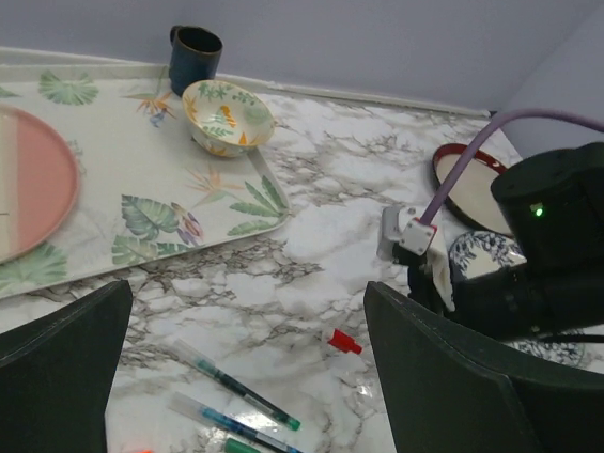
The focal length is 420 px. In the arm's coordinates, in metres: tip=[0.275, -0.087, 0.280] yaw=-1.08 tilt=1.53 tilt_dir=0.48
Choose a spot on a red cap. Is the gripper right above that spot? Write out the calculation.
Red cap: pixel (341, 341)
Going straight down, the gripper lands at: (153, 442)
Gap right in the picture ≈ 0.181 m
Gap up in the picture ≈ 0.109 m
Picture right, in the arm's axes = (cos(yaw), sin(yaw)) = (cos(-1.08), sin(-1.08)) = (0.471, -0.882)
Picture up, in the arm's axes = (-sin(yaw), cos(yaw)) = (0.882, 0.471)
Move = gap right × picture right + gap up × picture up = 0.181 × (0.471, -0.882) + 0.109 × (0.882, 0.471) = (0.181, -0.108) m
Goal = tip + move = (0.275, -0.087) + (0.181, -0.108) = (0.456, -0.195) m
Distance to move = √(0.181² + (-0.108)²) = 0.211 m
Lined up (within 0.02 m)? 0.211 ≥ 0.02, so no
